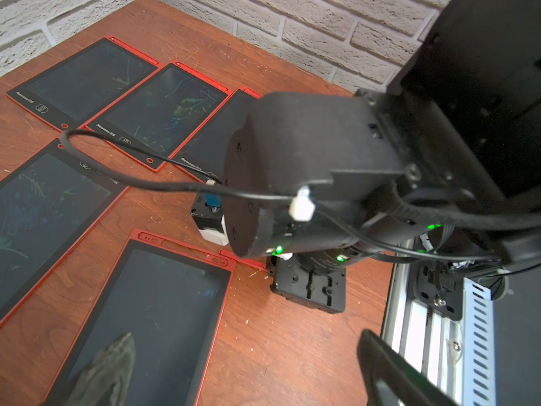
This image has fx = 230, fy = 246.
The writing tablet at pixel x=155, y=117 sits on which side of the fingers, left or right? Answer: Left.
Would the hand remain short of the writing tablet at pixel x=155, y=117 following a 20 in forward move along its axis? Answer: No.
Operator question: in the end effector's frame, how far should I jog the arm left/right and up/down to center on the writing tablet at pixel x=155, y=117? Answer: Left 6.2 in, up 1.7 in.
